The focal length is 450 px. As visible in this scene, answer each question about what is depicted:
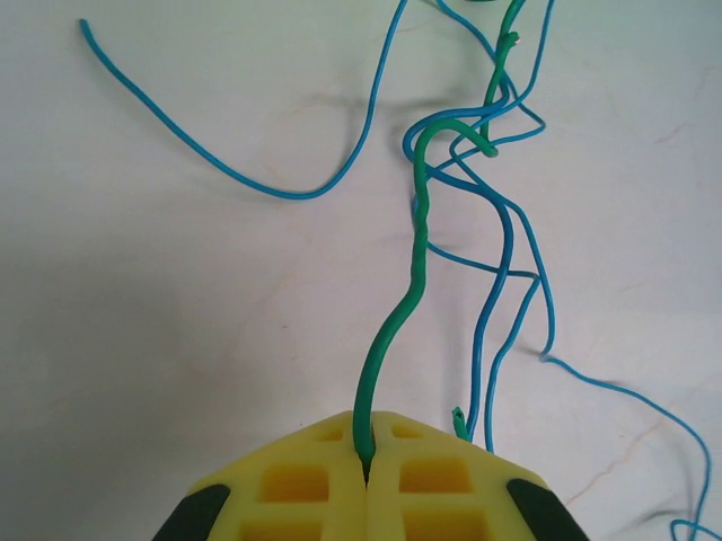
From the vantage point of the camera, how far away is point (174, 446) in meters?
0.110

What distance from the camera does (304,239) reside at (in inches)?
5.18

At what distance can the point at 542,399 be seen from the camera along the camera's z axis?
17.3 cm

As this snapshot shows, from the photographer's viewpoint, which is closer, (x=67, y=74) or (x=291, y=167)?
(x=67, y=74)

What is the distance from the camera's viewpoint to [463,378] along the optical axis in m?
0.155

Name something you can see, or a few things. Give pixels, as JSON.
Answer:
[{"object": "teal-green cable", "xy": [417, 259]}, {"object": "thin blue cable", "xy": [496, 293]}]

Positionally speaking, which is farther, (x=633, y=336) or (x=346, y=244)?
(x=633, y=336)

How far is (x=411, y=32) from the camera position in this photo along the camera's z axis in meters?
0.158

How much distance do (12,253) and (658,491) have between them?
0.263 meters

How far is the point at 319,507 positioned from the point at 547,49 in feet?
0.678

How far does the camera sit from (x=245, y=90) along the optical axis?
127 millimetres

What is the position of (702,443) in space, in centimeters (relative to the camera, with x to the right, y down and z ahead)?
(17.5, 8.9, 22.5)

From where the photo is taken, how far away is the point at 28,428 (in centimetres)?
9.7

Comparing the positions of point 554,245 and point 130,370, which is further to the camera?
point 554,245

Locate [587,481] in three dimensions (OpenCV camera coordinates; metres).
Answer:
(0.093, 0.088, 0.181)

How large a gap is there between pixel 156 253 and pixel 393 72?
0.323 feet

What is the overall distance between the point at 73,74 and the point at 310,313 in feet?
0.279

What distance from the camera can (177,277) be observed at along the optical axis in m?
0.114
